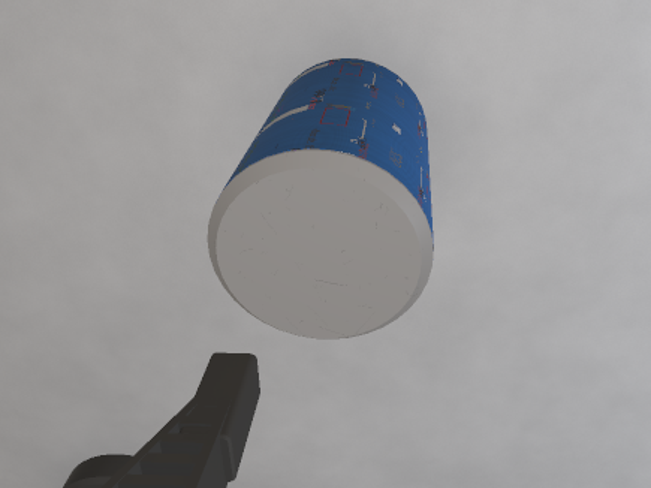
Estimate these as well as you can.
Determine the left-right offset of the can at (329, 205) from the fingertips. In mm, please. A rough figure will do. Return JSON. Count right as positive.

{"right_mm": -36}

